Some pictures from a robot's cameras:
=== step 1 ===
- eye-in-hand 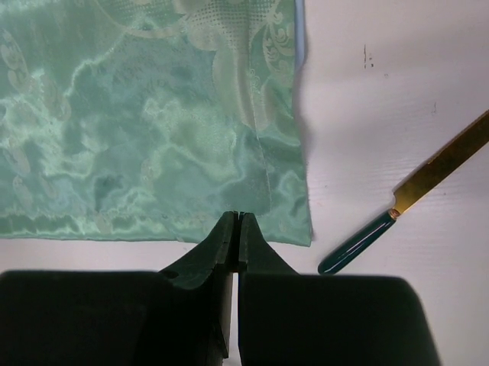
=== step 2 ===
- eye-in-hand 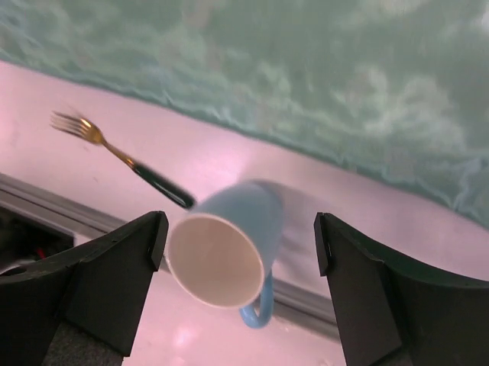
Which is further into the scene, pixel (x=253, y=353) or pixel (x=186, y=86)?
pixel (x=253, y=353)
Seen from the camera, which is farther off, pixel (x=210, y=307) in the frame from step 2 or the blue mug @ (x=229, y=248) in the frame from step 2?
pixel (x=210, y=307) in the frame from step 2
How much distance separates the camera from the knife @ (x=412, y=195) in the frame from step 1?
approximately 21.6 cm
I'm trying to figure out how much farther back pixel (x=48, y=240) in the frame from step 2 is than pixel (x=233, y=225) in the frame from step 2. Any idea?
approximately 24.0 cm
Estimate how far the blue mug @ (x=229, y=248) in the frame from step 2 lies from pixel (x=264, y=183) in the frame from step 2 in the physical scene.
approximately 7.3 cm
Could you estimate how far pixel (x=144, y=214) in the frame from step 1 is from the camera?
approximately 29.2 cm
